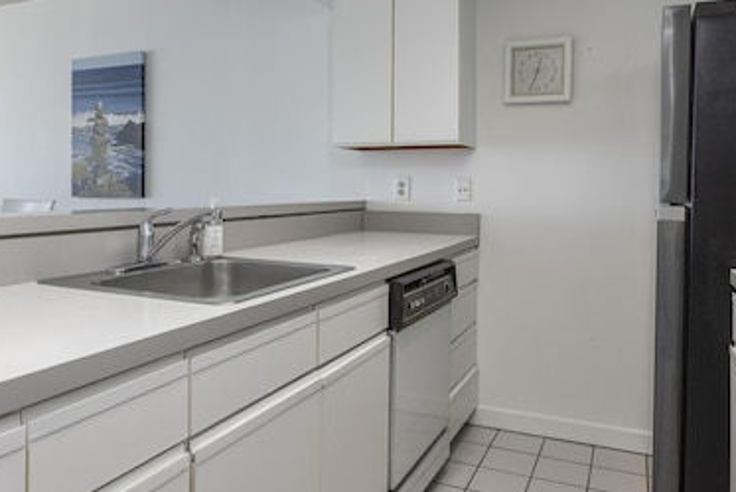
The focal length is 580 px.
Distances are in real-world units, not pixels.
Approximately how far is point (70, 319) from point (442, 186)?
2004 mm

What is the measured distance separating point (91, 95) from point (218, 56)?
881mm

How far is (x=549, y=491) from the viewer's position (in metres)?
2.19

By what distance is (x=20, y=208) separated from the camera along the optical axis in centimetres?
310

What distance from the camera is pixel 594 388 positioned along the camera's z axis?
2587mm

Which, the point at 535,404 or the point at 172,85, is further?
the point at 172,85

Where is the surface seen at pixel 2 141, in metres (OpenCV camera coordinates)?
(-2.40, -0.69, 3.71)

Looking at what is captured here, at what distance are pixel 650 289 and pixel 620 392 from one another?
46 cm

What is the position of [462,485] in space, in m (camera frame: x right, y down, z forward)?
(0.35, 0.88, 2.21)

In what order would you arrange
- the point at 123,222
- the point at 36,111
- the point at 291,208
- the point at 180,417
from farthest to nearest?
the point at 36,111 → the point at 291,208 → the point at 123,222 → the point at 180,417

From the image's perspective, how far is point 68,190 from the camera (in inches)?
137

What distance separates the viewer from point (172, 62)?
3173 millimetres

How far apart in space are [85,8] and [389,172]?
2.19 m

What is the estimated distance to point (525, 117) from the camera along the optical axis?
2596 millimetres

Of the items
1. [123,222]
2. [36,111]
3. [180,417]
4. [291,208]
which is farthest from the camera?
[36,111]

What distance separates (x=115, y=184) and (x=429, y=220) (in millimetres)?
1869

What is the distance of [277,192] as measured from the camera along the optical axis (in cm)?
303

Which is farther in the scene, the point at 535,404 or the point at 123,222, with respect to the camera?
the point at 535,404

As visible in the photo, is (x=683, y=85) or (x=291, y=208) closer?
(x=683, y=85)

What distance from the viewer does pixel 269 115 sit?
2.99m

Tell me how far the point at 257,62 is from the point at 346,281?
1961mm

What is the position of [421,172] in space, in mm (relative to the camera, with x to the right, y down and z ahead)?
(253, -356, 2776)

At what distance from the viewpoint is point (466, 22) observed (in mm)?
2501
